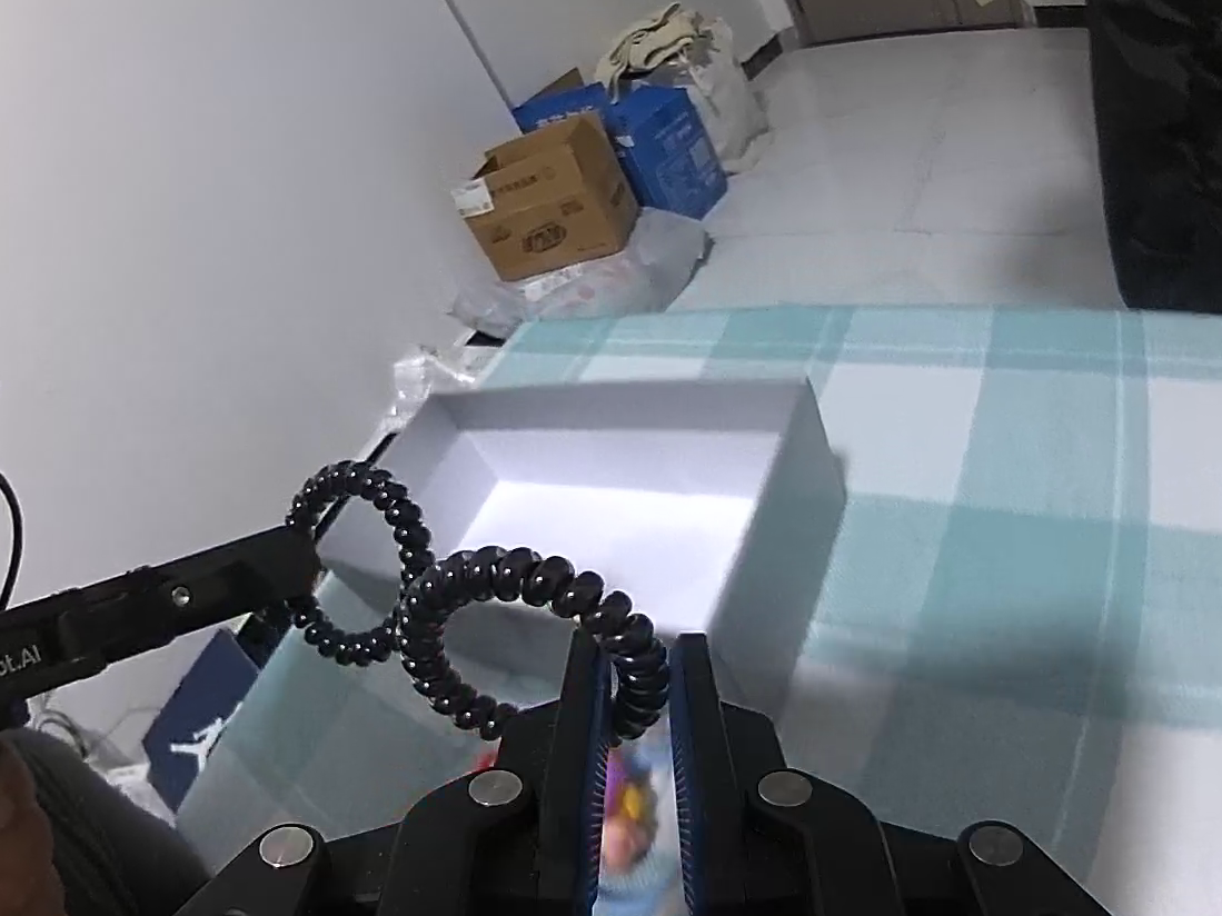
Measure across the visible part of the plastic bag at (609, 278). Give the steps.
Real span: about 45.4 cm
Endpoints: (489, 333), (707, 235)
Apparent span = sqrt((707 - 489)^2 + (333 - 235)^2) = 239 px
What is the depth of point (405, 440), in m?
0.30
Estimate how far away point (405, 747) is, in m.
0.25
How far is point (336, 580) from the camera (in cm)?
34.5
